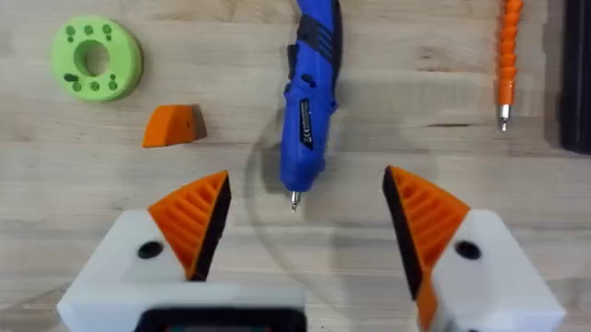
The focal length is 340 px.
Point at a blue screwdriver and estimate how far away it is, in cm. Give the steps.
Position in the image: (315, 53)
Opposite edges: (286, 103), (337, 107)
Apparent size = √((337 - 286)² + (107 - 103)²) = 51 px
True size ≈ 5.3 cm
Distance from the camera = focal length × true size / apparent size = 340 × 5.3 / 51 = 35.3 cm
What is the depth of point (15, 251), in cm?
39.9
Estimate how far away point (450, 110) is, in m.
0.375
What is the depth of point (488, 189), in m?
0.385
